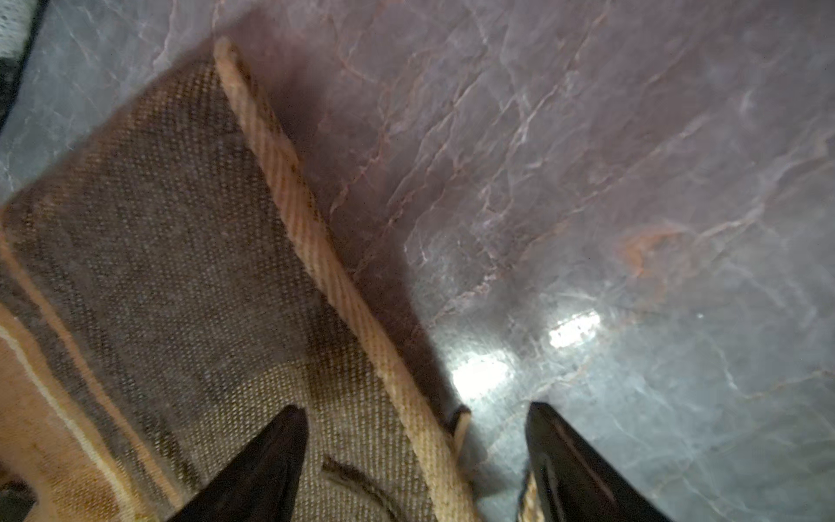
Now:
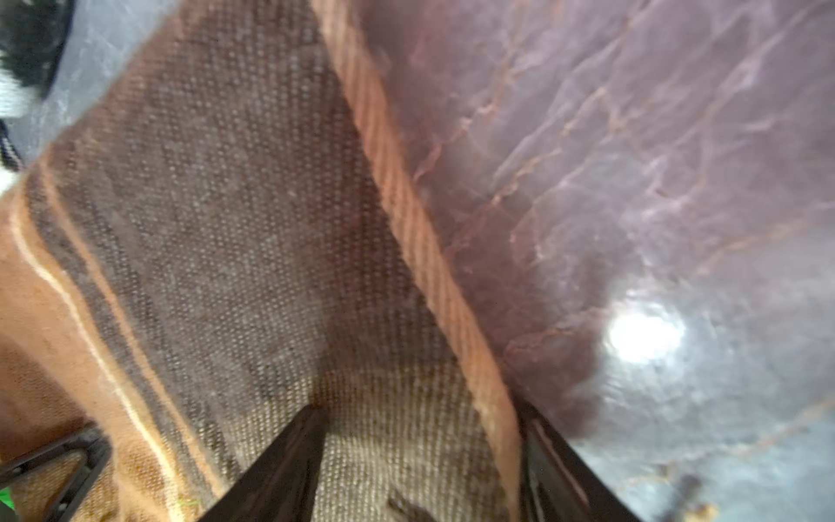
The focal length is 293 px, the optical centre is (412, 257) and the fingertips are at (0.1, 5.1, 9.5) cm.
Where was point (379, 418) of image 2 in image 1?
[311, 399]
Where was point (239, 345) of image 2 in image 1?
[188, 359]
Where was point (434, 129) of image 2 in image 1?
[341, 175]
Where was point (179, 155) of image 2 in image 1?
[131, 210]
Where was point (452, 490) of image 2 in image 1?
[370, 440]
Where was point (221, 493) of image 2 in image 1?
[183, 500]
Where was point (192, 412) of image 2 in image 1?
[148, 427]
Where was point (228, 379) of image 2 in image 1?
[181, 390]
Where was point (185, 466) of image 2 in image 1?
[140, 484]
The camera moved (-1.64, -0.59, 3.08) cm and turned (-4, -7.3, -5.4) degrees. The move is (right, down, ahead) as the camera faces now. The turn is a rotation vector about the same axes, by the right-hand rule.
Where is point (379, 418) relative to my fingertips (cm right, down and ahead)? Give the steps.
Same point in image 1: (311, 399)
Lens distortion: small
Corrected for the turn = (311, 399) rotated by (4, 7.3, 5.4) degrees = (342, 362)
Parallax in y = 362 - 418 = -56 px
Pixels from centre = 362 - 257 = 105 px
Depth = (focal length * move down - pixels from centre * move ahead) / parallax = (293 * (-0.59) - 105 * 3.08) / (-56) = (-172.87 - 323.4) / (-56) = -496.27 / (-56) = 8.9 cm
Right of the camera ≈ -1.0 cm
Down from the camera ≈ 4.5 cm
Offset = (right, down, depth) - fingertips = (-1.0, 4.5, 8.9) - (0.1, 5.1, 9.5) = (-1.1, -0.6, -0.6) cm
Would closing now pinch that exact spot? yes
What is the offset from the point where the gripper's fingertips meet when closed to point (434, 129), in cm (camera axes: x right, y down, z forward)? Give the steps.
Same point in image 1: (341, 175)
Lens distortion: small
Corrected for the turn = (341, 175) rotated by (4, 7.3, 5.4) degrees = (387, 150)
Parallax in x = 387 - 434 = -47 px
Pixels from centre = 387 - 412 = -25 px
Depth = (focal length * move right - pixels from centre * move ahead) / parallax = (293 * (-1.64) - (-25) * 3.08) / (-47) = (-480.52 - (-77)) / (-47) = -403.52 / (-47) = 8.6 cm
Right of the camera ≈ 0.6 cm
Down from the camera ≈ -3.5 cm
Offset = (right, down, depth) - fingertips = (0.6, -3.5, 8.6) - (0.1, 5.1, 9.5) = (0.5, -8.6, -0.9) cm
Would closing now pinch that exact spot? no
